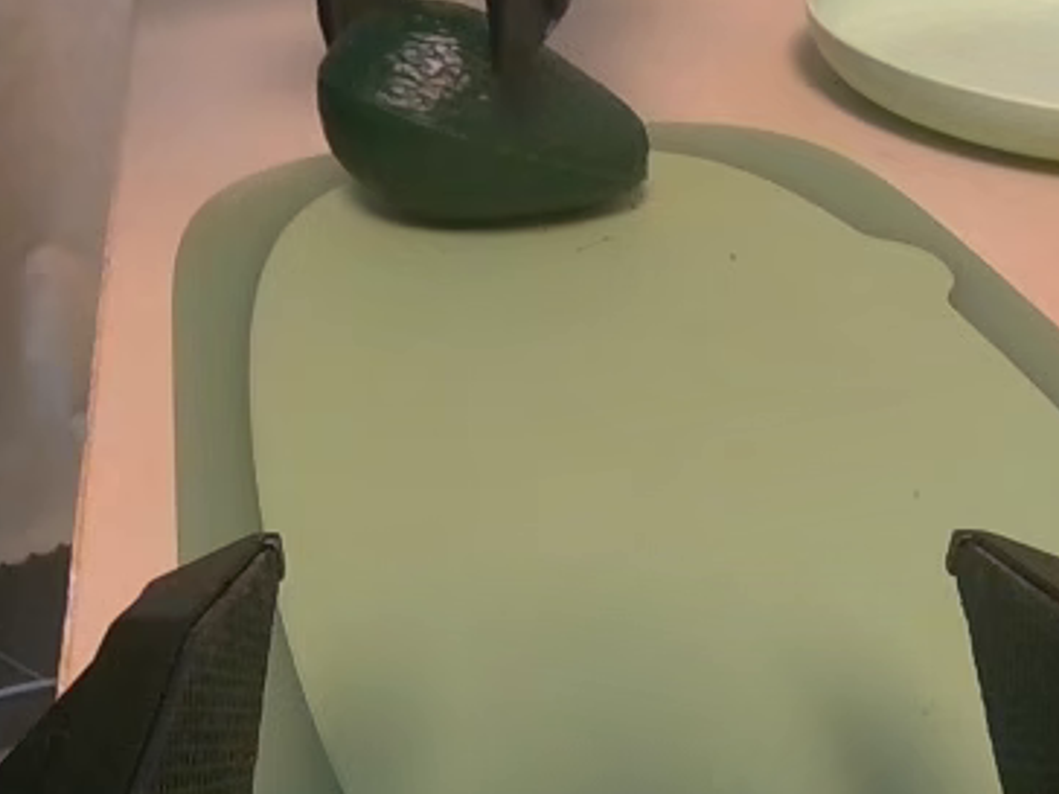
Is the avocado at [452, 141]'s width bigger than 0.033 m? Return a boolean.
true
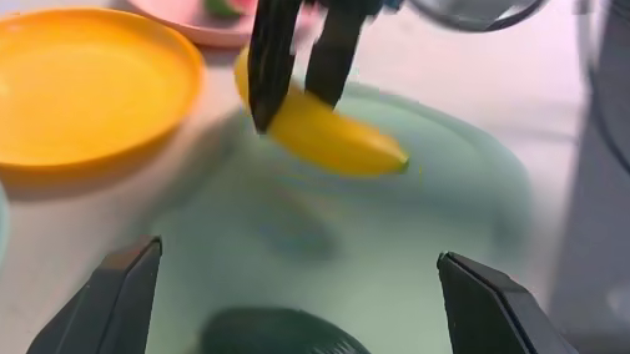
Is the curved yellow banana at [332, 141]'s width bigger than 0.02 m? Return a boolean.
true
